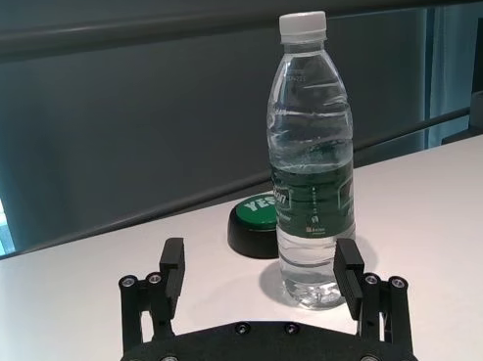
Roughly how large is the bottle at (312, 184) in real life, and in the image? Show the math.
True span ≈ 22.0 cm
Endpoints: (304, 13), (318, 307)
Span in the image = √((318 - 304)² + (307 - 13)²) = 294 px
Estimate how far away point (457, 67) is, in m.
1.344
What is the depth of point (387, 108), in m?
1.250
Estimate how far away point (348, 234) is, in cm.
28.9
